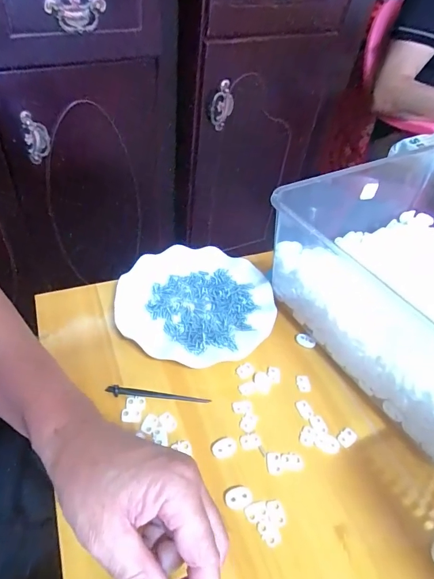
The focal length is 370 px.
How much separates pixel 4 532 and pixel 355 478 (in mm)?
331

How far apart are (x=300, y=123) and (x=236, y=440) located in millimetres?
778

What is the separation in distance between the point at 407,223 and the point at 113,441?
1.628 feet

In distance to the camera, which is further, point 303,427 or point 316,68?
point 316,68

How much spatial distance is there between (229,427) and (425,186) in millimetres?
725

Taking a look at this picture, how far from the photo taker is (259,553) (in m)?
0.286

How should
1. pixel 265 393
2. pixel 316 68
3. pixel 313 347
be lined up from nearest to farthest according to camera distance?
pixel 265 393 → pixel 313 347 → pixel 316 68

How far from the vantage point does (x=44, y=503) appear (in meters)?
0.379

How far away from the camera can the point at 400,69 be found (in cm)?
95.7

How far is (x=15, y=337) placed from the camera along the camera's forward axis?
280 millimetres

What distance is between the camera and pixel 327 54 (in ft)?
2.519

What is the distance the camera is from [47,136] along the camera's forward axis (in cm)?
66.3

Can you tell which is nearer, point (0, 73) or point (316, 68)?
point (0, 73)

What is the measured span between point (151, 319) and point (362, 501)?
27.2 cm

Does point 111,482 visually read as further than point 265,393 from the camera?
No

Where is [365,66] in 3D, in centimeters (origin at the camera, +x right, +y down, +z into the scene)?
(37.9, -57.2, 102.2)

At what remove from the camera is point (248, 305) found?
17.75 inches

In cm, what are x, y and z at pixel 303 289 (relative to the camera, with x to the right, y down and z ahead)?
(9.2, 0.1, 41.5)

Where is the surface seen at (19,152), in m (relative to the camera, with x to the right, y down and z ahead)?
(-0.351, -0.240, 0.653)

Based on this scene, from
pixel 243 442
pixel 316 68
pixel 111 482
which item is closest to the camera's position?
pixel 111 482

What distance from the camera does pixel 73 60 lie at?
0.607 m

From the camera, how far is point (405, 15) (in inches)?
38.97

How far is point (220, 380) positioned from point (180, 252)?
0.615 feet
